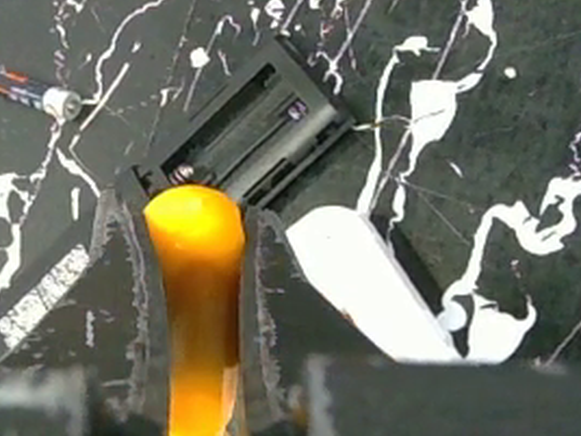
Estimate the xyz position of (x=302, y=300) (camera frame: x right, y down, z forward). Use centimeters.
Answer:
(0.1, 1.0, 10.7)

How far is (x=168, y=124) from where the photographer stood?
0.273m

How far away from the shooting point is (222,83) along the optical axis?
0.267 metres

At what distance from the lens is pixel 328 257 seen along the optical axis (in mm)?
222

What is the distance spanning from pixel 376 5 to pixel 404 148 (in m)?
0.045

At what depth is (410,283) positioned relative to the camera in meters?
0.223

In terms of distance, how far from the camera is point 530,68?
0.226m

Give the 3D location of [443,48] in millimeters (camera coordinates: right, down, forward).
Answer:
(42, -47, 237)

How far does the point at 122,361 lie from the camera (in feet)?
0.292

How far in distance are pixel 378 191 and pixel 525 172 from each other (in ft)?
0.130

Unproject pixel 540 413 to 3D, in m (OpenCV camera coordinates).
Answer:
(0.011, 0.009, 0.040)

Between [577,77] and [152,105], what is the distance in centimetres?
13.2

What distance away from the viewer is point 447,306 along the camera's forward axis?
0.227 metres

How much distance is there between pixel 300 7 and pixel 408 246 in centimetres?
8.1

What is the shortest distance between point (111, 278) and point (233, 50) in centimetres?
17.0

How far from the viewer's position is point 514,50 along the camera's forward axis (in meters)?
0.229

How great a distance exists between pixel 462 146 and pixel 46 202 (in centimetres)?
14.4

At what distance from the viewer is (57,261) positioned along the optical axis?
0.272 m

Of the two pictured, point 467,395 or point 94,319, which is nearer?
point 467,395
